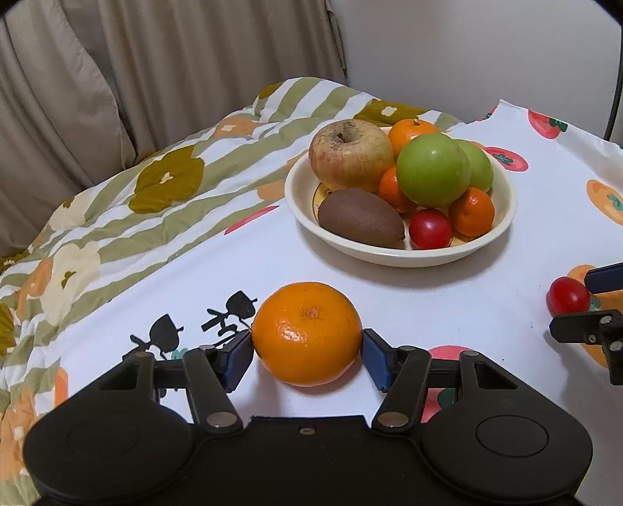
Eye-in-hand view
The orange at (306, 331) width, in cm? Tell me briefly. From the image, the width of the orange at (306, 331) is estimated at 5.3 cm.
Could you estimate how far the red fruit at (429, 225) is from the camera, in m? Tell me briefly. In camera coordinates, the red fruit at (429, 225) has a depth of 0.185 m.
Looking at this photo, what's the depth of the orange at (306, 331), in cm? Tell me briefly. The range from the camera to the orange at (306, 331) is 12.9 cm.
